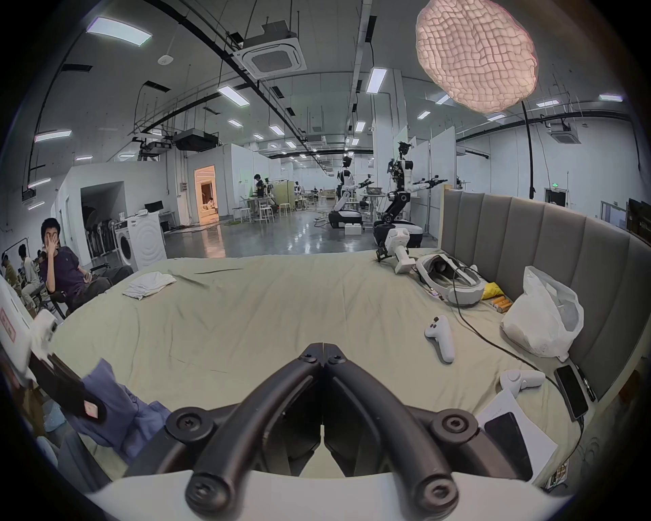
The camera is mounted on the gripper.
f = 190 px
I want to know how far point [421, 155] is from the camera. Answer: Around 3.003 meters.
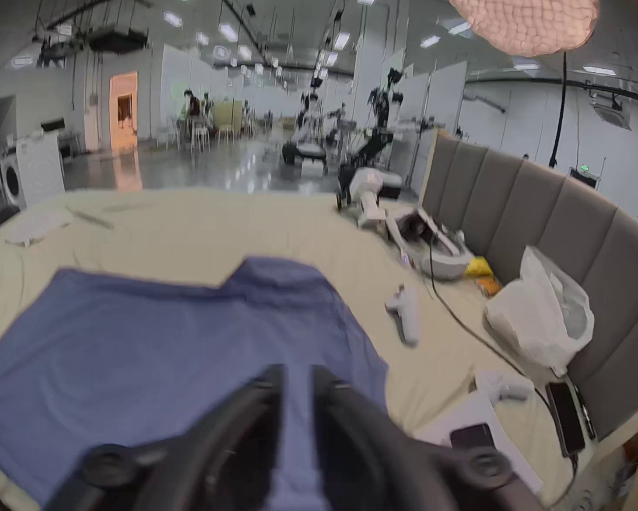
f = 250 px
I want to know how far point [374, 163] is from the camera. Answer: Around 2.790 meters.
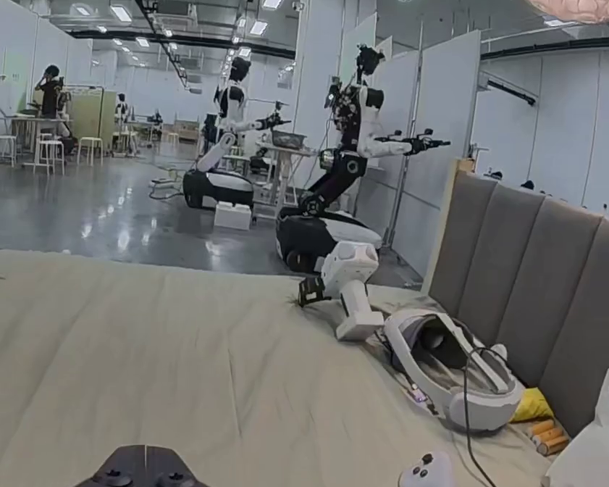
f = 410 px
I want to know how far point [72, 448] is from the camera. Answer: Around 0.349 meters.
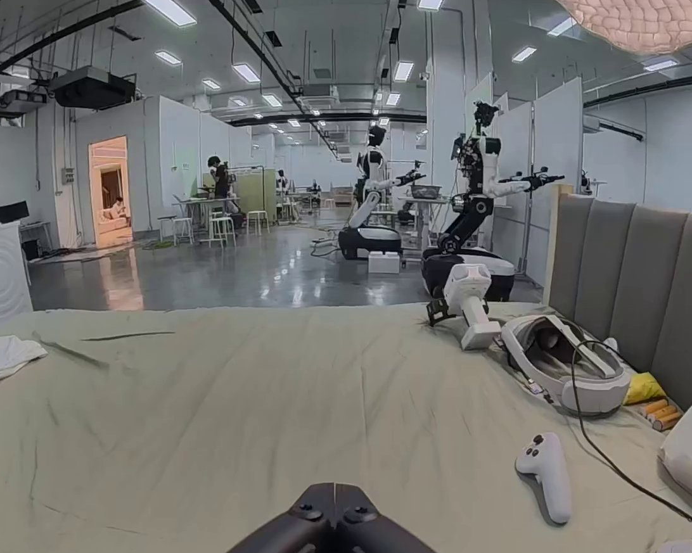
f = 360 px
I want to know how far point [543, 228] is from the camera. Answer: Around 2.864 meters.
